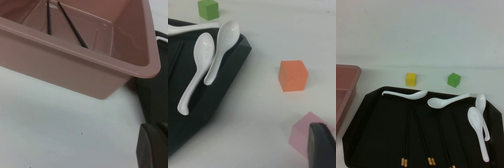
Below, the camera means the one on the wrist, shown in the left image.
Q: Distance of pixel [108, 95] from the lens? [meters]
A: 0.287 m
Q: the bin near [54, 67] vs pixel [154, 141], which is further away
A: the bin near [54, 67]
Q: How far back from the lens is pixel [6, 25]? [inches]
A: 7.9 in
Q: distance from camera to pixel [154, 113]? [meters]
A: 0.313 m
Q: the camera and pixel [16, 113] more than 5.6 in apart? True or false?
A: true
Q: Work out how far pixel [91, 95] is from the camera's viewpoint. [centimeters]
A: 29.2 cm
